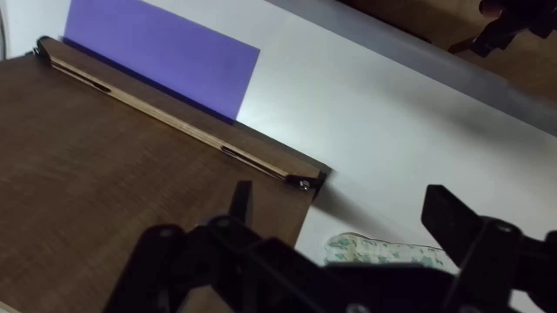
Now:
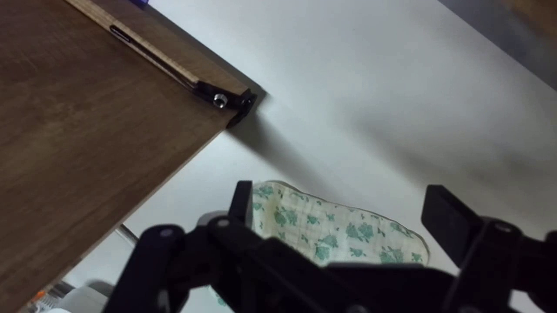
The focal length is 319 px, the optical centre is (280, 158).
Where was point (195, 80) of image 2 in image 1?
[285, 174]
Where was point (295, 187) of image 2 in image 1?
[364, 235]
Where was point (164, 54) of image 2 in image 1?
[261, 160]
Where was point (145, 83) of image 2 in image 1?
[254, 184]
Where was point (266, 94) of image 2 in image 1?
[331, 170]
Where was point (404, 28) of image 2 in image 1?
[428, 108]
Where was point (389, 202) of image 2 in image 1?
hidden
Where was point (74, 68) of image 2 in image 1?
[213, 186]
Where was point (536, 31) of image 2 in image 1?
[529, 97]
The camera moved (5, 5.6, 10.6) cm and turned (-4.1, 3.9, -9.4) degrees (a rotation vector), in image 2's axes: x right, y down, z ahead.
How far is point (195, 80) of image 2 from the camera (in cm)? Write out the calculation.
In image 1: (285, 174)
Lens distortion: small
With the camera's turn undone = (285, 174) rotated by (4.1, -3.9, 9.4) degrees = (263, 150)
Parallax in y = 150 − 80 = 70 px
Pixels from centre = 150 − 158 = -8 px
Depth = (focal length × move down − pixels from centre × move ahead) ÷ parallax = (319 × 5.6 − (-8) × 10.6) ÷ 70 = (1786.4 − (-84.8)) ÷ 70 = 1871.2 ÷ 70 = 26.7 cm
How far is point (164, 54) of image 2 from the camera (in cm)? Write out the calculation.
In image 1: (261, 160)
Lens distortion: small
With the camera's turn undone = (261, 160) rotated by (4.1, -3.9, 9.4) degrees = (241, 132)
Parallax in y = 132 − 54 = 78 px
Pixels from centre = 132 − 158 = -26 px
Depth = (focal length × move down − pixels from centre × move ahead) ÷ parallax = (319 × 5.6 − (-26) × 10.6) ÷ 78 = (1786.4 − (-275.6)) ÷ 78 = 2062 ÷ 78 = 26.4 cm
